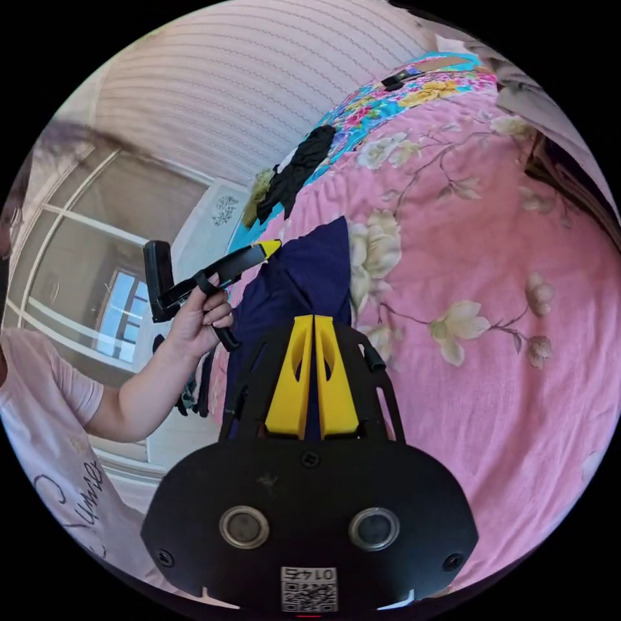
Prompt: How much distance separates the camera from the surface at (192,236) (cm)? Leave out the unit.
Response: 116.5

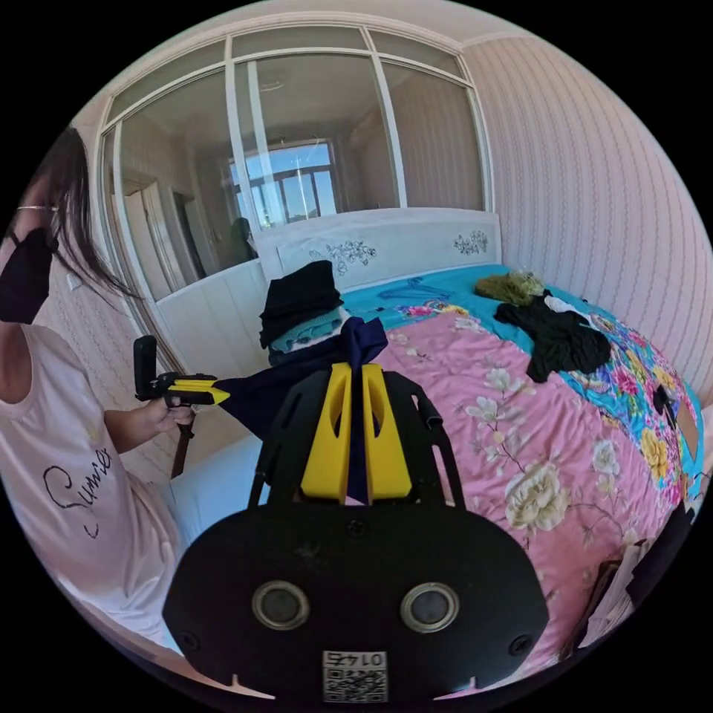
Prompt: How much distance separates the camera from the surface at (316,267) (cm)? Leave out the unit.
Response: 70.0

